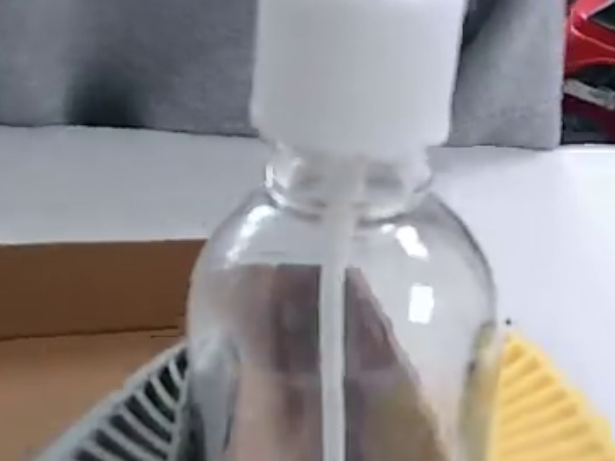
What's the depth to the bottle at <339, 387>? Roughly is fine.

Maybe 0.10 metres.

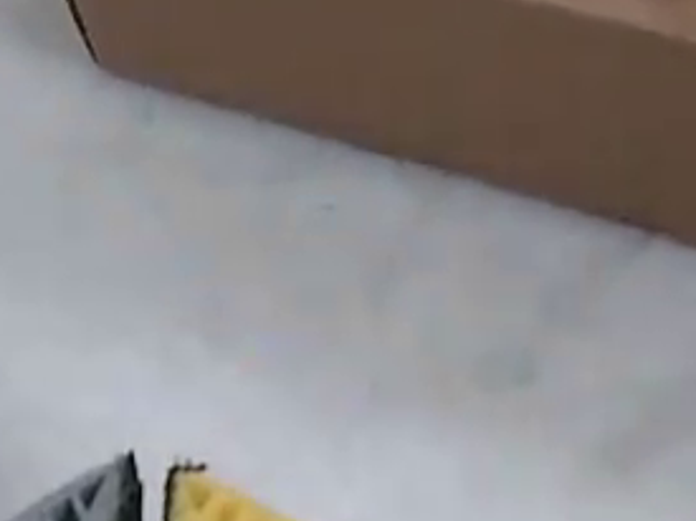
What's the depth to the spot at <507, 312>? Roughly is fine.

Maybe 0.17 metres.

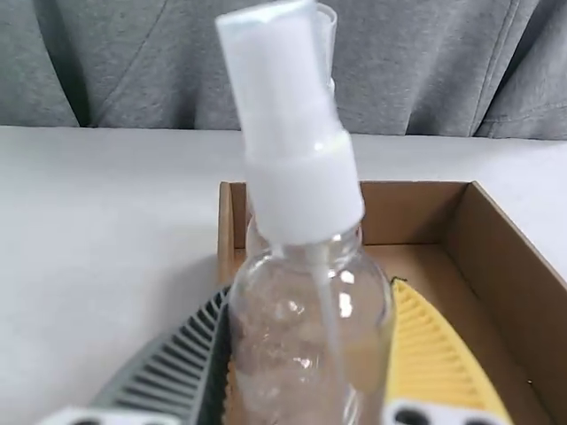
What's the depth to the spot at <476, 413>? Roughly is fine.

Maybe 0.07 metres.

